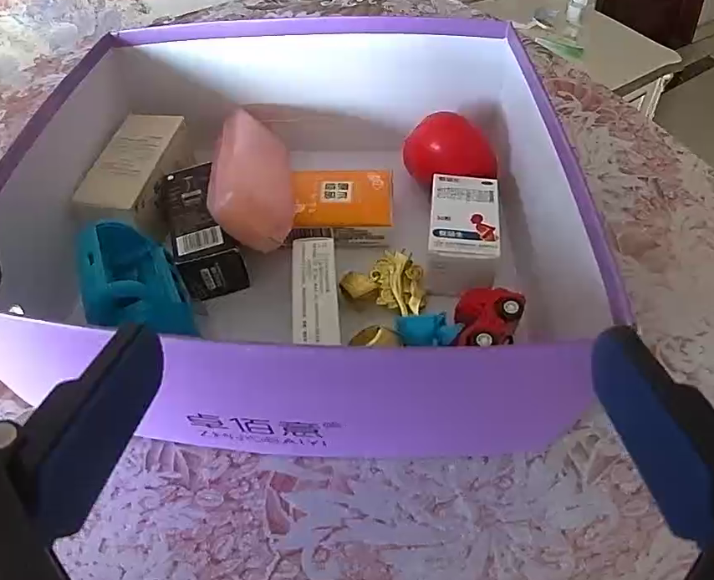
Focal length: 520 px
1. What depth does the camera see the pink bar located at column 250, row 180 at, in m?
0.277m
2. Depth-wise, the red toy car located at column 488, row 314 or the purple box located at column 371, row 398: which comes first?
the purple box
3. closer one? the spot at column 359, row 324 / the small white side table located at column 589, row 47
the spot at column 359, row 324
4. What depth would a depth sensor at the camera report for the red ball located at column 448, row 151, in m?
0.318m
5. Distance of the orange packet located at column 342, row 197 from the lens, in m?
0.321m
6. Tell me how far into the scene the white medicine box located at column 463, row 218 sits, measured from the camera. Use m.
0.291m
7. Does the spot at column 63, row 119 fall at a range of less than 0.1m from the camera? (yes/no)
no
